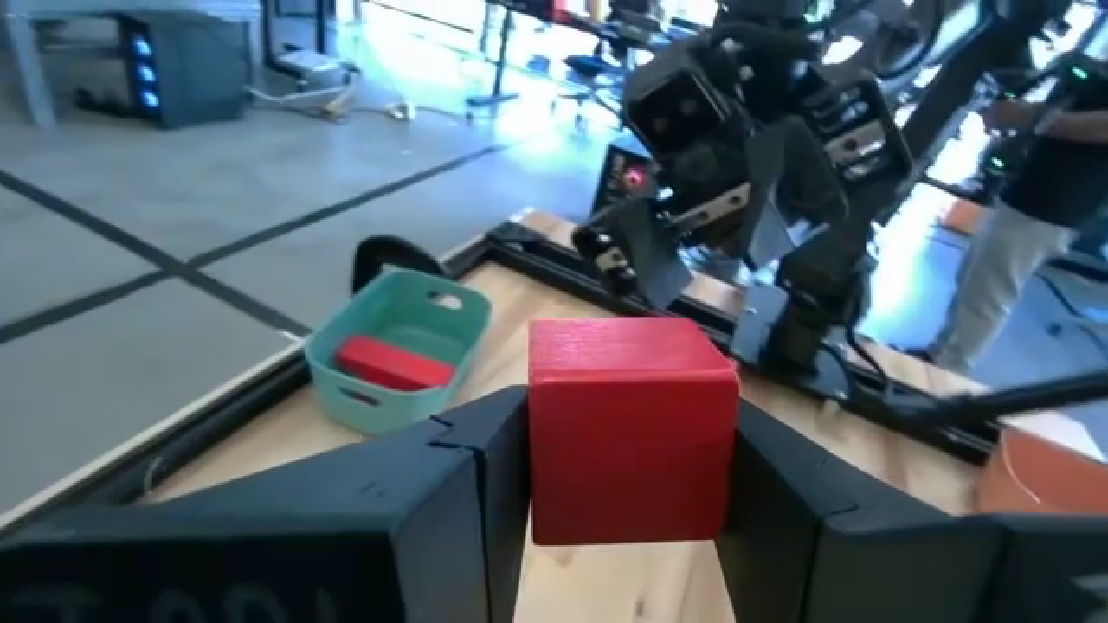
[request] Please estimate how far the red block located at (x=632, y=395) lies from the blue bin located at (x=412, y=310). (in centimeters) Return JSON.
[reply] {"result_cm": 46.9}
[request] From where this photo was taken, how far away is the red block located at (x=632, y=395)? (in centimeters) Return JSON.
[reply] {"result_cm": 7.4}
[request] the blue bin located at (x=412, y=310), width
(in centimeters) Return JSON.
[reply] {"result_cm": 11.3}
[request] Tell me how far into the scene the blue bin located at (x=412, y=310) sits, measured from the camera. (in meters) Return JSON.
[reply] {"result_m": 0.520}
